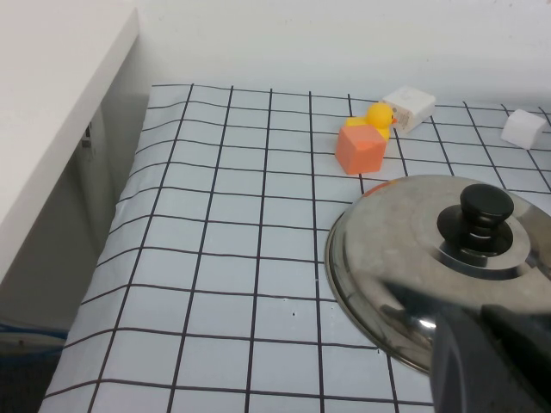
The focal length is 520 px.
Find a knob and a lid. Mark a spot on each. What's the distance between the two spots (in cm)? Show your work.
Knob: pixel (486, 206), depth ≈ 37.2 cm
Lid: pixel (425, 244), depth ≈ 38.6 cm
Gap in the image plane ≈ 4.8 cm
Depth gap = 38.6 − 37.2 = 1.4 cm
Distance = √(gap in the image plane² + depth gap²) = √(4.8² + 1.4²) = 5.0 cm
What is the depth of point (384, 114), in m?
0.56
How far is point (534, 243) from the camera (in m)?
0.39
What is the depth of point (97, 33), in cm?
58.7
